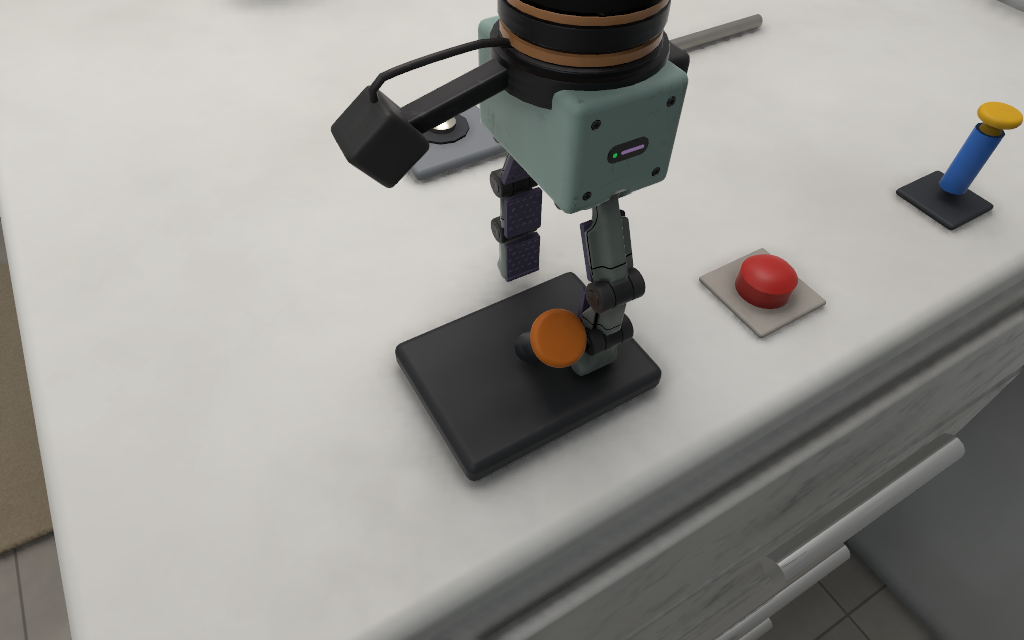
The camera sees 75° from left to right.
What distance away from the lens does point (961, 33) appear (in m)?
0.65

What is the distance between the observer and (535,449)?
0.34m

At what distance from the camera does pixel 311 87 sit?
1.820 ft

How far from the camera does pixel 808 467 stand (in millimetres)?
442

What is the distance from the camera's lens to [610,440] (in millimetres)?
347

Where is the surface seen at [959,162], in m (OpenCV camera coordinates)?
(0.303, -0.106, 0.451)

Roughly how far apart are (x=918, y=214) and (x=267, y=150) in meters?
0.47

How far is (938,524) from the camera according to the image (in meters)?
1.03

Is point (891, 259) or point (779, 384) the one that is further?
point (891, 259)

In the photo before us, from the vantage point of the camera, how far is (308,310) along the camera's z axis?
0.40 meters

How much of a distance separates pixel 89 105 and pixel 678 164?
46.4 cm

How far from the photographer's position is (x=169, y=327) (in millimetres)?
387

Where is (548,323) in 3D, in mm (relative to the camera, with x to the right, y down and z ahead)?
(17, 2, 311)

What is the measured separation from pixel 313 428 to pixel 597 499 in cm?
15.0

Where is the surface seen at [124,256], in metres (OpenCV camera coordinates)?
(-0.245, -0.040, 0.423)

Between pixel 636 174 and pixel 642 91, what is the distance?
0.123ft

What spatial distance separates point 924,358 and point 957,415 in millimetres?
309

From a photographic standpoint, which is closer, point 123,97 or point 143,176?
point 143,176

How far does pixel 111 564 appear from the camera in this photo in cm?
29.9

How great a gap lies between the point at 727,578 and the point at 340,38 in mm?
612

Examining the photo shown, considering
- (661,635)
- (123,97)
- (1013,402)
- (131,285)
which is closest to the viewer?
(131,285)

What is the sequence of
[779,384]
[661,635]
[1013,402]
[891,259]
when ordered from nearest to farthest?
[779,384] < [891,259] < [661,635] < [1013,402]

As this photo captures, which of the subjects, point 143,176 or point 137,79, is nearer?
point 143,176
